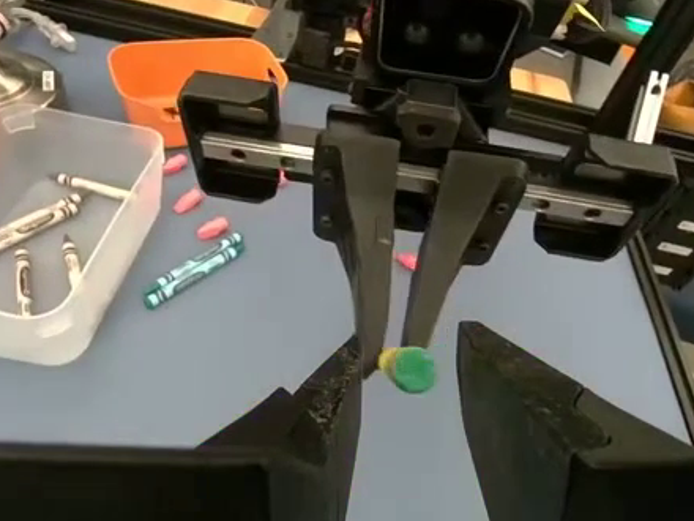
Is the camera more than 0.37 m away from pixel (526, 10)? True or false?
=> False
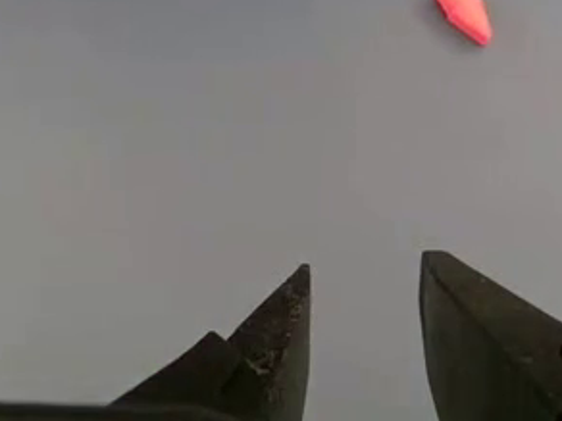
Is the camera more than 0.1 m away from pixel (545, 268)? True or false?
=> True
